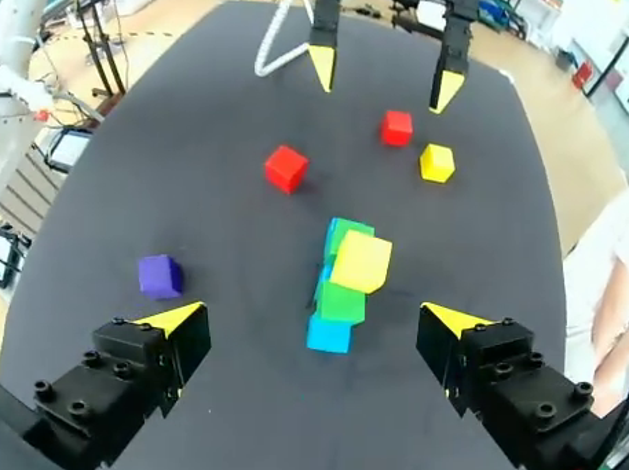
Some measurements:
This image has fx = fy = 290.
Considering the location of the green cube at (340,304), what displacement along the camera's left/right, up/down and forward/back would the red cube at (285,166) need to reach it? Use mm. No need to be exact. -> 48 right / 105 down / 85 back
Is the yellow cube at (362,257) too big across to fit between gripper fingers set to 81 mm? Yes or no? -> no
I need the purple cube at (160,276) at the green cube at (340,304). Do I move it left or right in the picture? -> right
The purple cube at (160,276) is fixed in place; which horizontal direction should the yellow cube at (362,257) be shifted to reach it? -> left
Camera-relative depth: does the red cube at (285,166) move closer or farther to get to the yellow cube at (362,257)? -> closer
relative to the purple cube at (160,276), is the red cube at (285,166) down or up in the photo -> up
